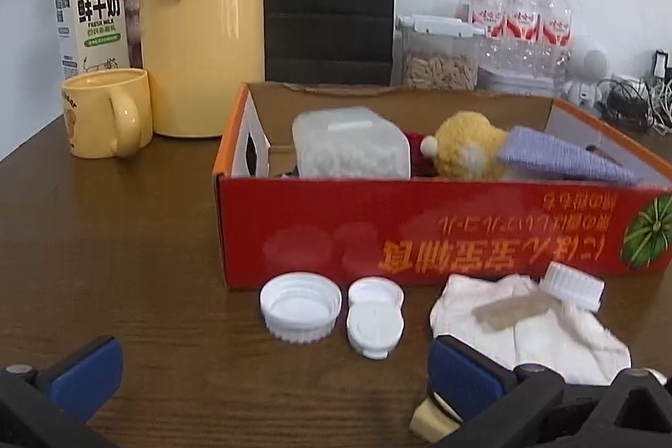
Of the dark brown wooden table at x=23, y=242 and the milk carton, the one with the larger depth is the milk carton.
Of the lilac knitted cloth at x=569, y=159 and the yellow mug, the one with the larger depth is the yellow mug.
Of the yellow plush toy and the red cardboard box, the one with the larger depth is the yellow plush toy.
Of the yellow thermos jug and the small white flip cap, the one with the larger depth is the yellow thermos jug.
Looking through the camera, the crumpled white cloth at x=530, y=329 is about 0.22 m away.
